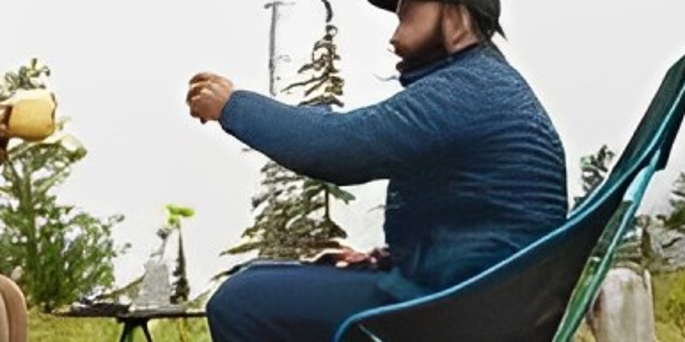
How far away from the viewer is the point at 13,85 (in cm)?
297

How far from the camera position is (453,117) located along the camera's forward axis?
2788 mm

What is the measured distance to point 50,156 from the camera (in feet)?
9.64

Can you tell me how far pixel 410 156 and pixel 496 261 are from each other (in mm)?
255

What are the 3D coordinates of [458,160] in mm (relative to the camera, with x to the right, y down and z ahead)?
(219, -20, 2785)

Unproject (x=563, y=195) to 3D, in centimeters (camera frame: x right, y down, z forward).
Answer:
(42, 5, 285)

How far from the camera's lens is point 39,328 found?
9.40 ft

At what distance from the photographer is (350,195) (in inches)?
113

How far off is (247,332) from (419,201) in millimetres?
421

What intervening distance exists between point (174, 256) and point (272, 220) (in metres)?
0.21

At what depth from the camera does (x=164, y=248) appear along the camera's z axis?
9.75 ft

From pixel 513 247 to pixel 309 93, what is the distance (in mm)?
525

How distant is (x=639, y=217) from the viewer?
299cm

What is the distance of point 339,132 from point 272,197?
0.23m

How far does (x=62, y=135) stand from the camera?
9.65ft

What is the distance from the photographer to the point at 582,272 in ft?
9.24

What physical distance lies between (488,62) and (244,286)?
0.64m

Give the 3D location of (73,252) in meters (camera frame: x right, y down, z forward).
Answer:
(-0.55, 0.17, 2.93)
